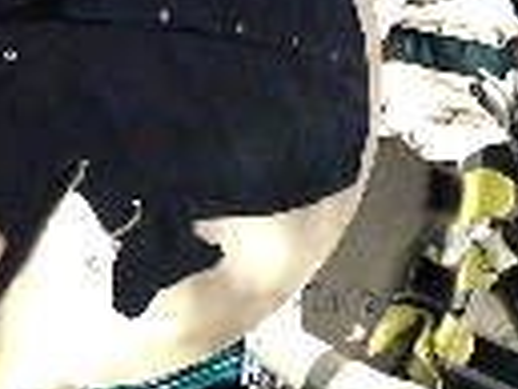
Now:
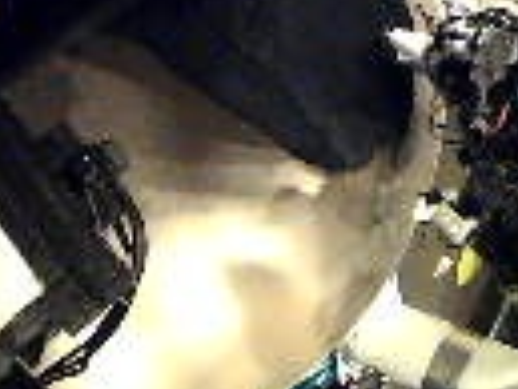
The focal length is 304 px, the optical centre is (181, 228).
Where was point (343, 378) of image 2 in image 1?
[245, 378]
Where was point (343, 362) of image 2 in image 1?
[247, 365]
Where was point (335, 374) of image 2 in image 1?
[239, 373]
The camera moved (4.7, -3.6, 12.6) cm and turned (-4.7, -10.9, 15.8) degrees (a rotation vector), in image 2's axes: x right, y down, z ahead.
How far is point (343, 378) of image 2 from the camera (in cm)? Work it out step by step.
Match in image 1: (245, 378)
Lens distortion: too large to triangulate
Estimated depth ≈ 37.2 cm
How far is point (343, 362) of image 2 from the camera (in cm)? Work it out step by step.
Match in image 1: (247, 365)
Lens distortion: too large to triangulate
Estimated depth ≈ 36.4 cm
